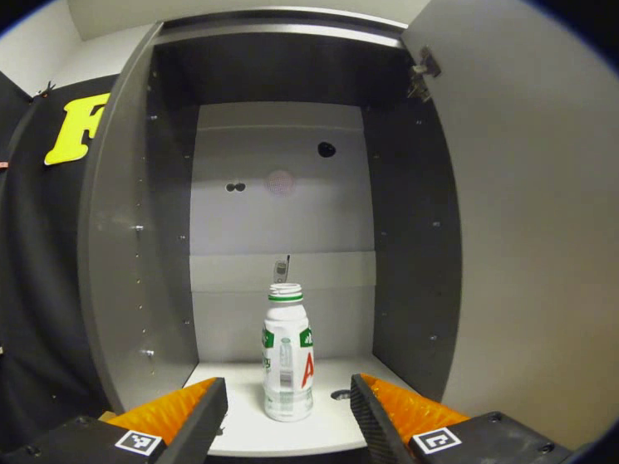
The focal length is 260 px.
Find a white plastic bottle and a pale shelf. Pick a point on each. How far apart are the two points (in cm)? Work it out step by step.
White plastic bottle: pixel (287, 353), depth ≈ 28.1 cm
Pale shelf: pixel (289, 433), depth ≈ 25.7 cm
Gap across the image ≈ 12.5 cm
Depth gap = 28.1 − 25.7 = 2.4 cm
Total distance = √(gap across the image² + depth gap²) = √(12.5² + 2.4²) = 12.7 cm
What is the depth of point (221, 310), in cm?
50.3
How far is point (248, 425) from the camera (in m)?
0.276
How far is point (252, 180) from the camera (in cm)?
51.0
